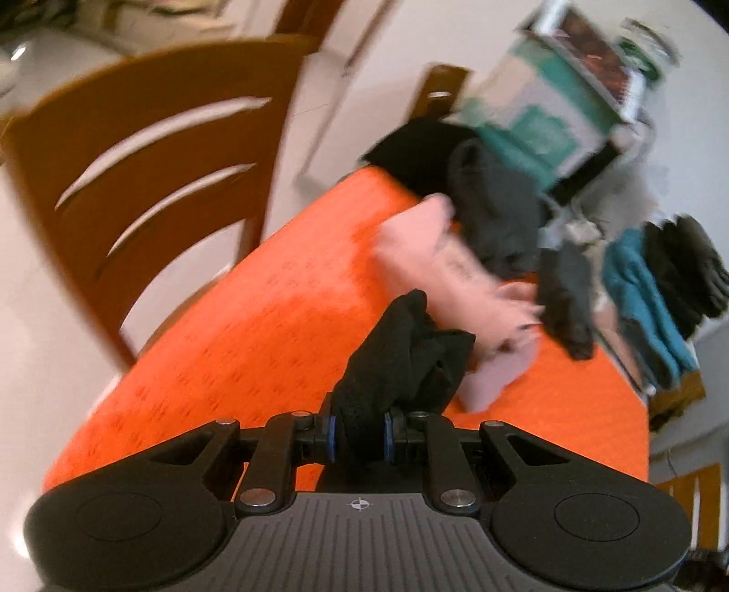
<question>Tell me the distance from the viewpoint to the spot at pixel column 547, row 121. Answer in mm. Digits only.</question>
<answer>365</answer>
<question>what depth is the spot at pixel column 370, row 28 at
Answer in mm. Digits only.</question>
<answer>2452</answer>
<question>Would you say the spot at pixel column 478, row 315 sits under 490 millimeters away from the camera? Answer yes or no.</question>
<answer>Yes</answer>
<question>Compute the depth of the spot at pixel column 237, row 342 in camera coordinates. Answer in mm. Digits only.</question>
<answer>247</answer>
